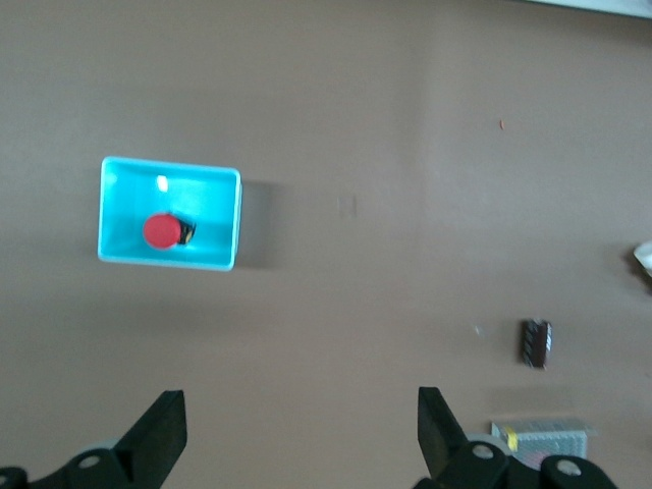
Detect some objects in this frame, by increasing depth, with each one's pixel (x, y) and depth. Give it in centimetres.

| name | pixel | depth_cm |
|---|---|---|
| red-capped bottle | [161, 230] | 41.4 |
| blue plastic bin | [132, 191] | 47.8 |
| small dark brown box | [537, 333] | 52.8 |

